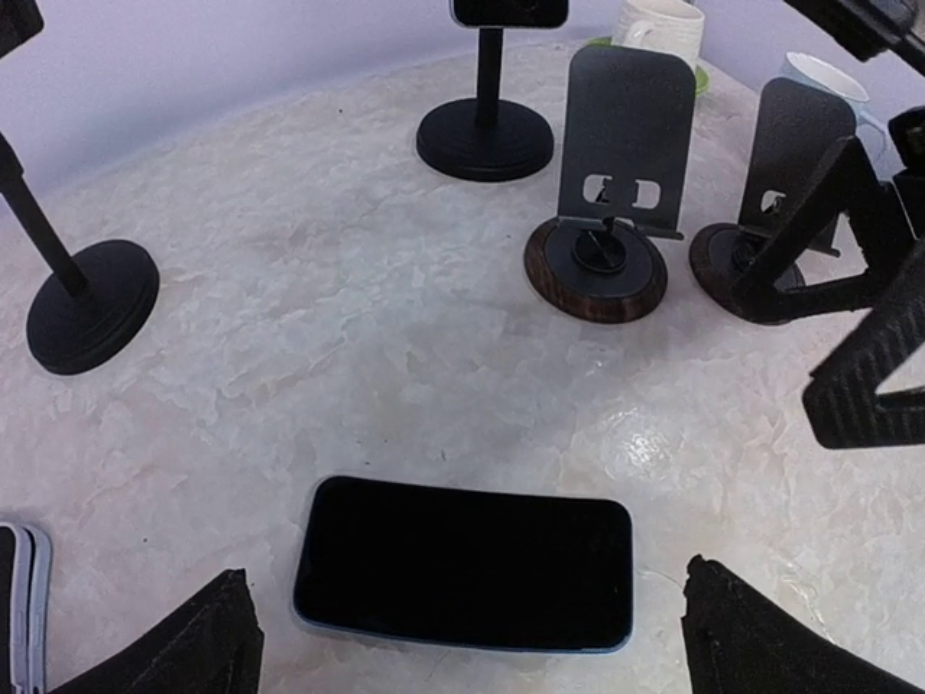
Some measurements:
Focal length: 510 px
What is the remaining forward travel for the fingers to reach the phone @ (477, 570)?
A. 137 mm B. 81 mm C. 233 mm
B.
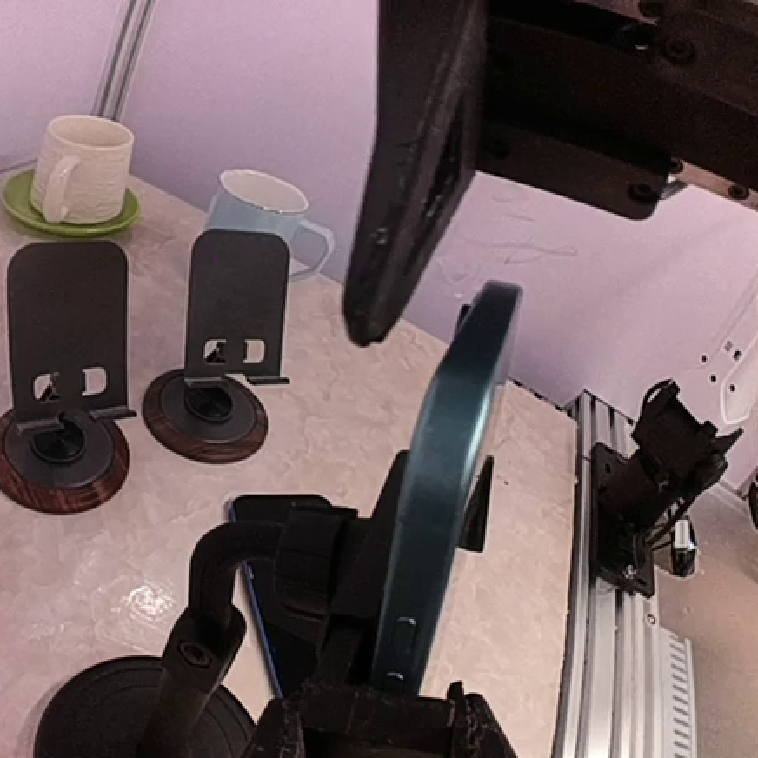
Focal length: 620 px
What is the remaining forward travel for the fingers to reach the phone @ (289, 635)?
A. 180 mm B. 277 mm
A.
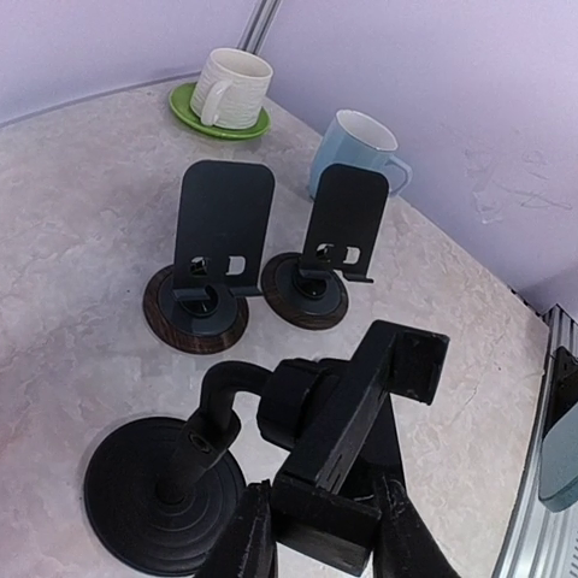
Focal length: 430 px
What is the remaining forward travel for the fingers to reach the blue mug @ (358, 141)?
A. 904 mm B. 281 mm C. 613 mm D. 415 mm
D.
